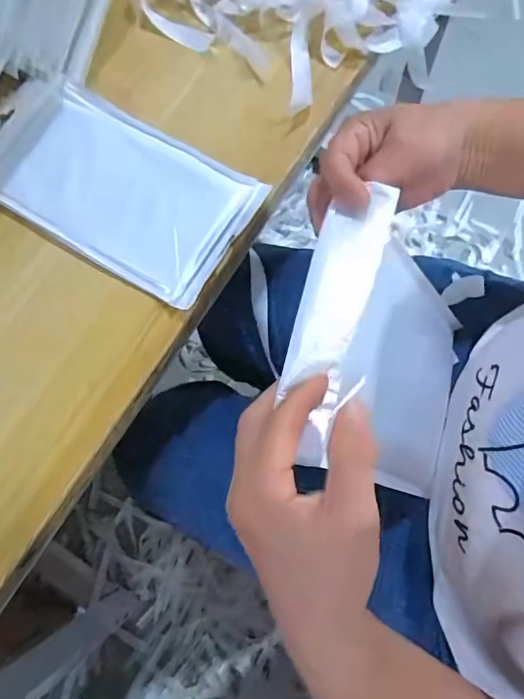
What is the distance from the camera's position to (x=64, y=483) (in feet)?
1.208

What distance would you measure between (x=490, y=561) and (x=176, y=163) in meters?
0.396

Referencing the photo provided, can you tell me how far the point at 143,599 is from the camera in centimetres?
97.7

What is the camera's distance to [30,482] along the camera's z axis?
37.1cm

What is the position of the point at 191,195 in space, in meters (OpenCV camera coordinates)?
(-0.060, -0.133, 0.406)

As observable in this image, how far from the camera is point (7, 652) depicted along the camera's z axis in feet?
2.696

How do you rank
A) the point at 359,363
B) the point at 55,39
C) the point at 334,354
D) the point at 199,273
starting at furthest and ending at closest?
1. the point at 55,39
2. the point at 199,273
3. the point at 359,363
4. the point at 334,354

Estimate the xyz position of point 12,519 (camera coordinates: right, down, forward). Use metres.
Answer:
(-0.187, 0.129, 0.362)

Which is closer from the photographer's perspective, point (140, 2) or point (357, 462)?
point (357, 462)

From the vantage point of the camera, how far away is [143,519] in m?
1.048

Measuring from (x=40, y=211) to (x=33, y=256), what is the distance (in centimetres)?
3.9

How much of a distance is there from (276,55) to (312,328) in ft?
1.001

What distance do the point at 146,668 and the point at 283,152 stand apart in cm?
97.6

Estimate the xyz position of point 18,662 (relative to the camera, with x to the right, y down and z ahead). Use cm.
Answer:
(-41.6, 54.1, 82.3)

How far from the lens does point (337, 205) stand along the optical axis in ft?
0.918

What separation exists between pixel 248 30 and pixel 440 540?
0.474m

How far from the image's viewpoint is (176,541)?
1050 millimetres

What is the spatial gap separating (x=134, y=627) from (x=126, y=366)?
2.611ft

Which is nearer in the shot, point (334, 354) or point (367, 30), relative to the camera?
point (334, 354)

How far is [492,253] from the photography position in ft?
3.490

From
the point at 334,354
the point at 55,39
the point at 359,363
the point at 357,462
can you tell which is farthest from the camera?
the point at 55,39

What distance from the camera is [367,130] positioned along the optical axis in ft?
0.964

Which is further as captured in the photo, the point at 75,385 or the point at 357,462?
the point at 75,385
